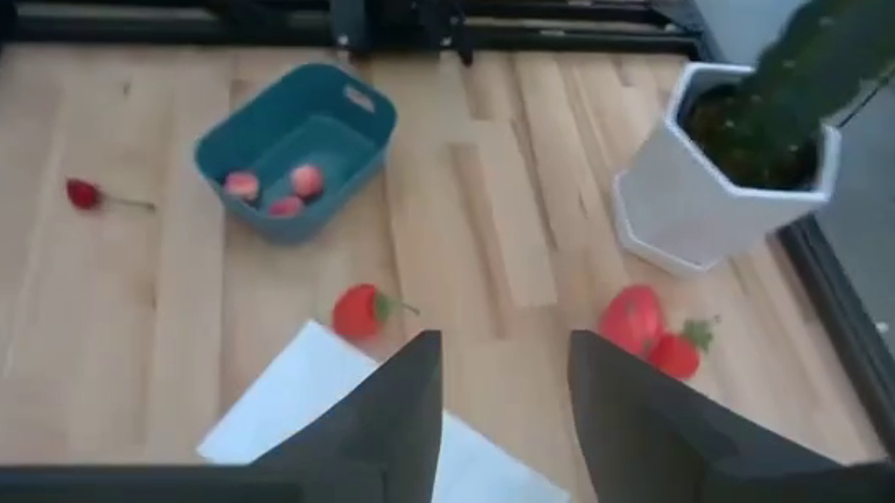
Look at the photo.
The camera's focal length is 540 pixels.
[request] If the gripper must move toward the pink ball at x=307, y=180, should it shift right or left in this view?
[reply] left
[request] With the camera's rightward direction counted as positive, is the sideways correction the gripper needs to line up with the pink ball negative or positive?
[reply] negative
